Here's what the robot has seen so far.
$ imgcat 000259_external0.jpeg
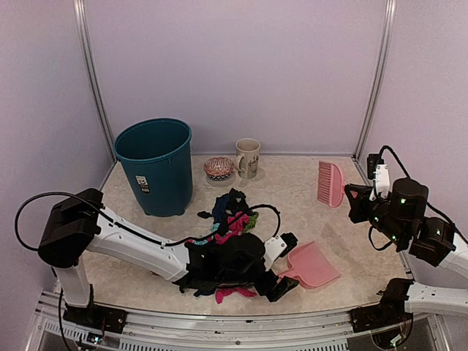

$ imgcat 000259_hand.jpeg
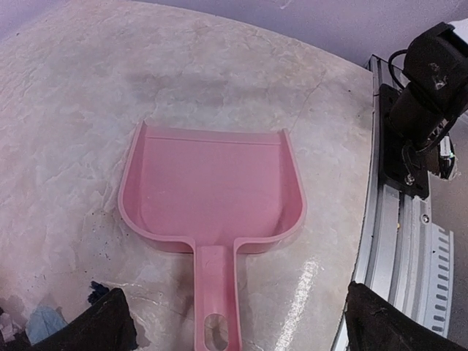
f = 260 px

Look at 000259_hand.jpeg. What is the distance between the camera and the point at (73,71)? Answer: It's roughly 0.286 m from the lens.
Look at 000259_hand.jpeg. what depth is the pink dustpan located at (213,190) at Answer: 0.216 m, roughly.
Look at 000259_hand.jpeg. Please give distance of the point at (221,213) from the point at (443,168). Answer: Approximately 0.303 m.
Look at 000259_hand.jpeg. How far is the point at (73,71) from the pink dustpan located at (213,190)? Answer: It's about 0.265 m.
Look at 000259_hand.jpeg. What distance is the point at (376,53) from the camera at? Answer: 0.415 m, roughly.
